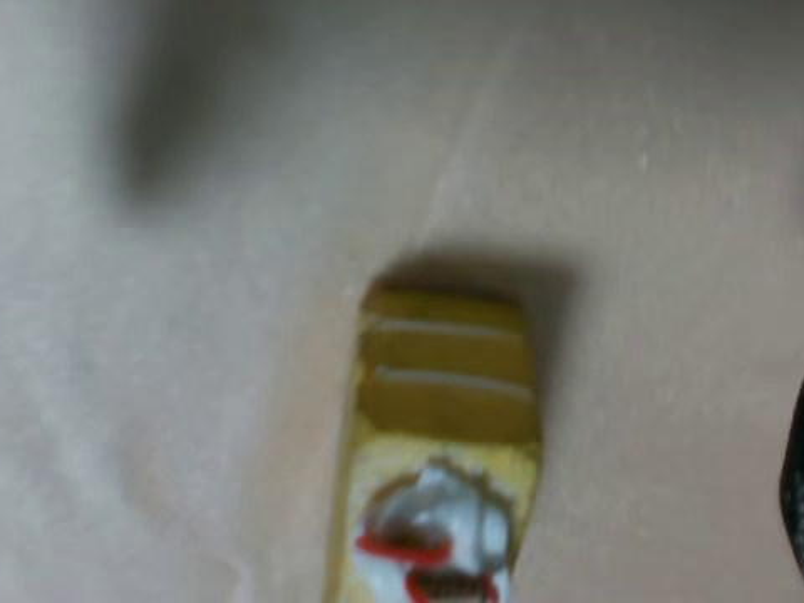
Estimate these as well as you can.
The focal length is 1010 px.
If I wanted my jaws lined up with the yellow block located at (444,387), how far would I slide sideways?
right 1.2 centimeters
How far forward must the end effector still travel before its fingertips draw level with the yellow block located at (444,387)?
1.7 centimeters
